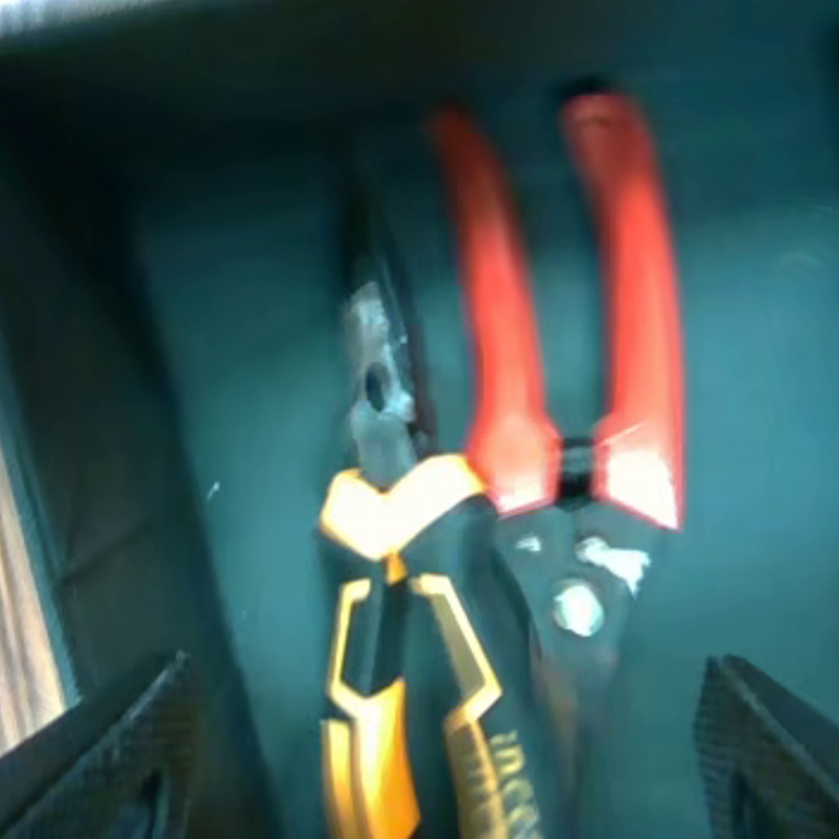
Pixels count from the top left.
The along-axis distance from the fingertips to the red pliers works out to 8 centimeters.
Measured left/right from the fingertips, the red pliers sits 3 centimeters to the right.
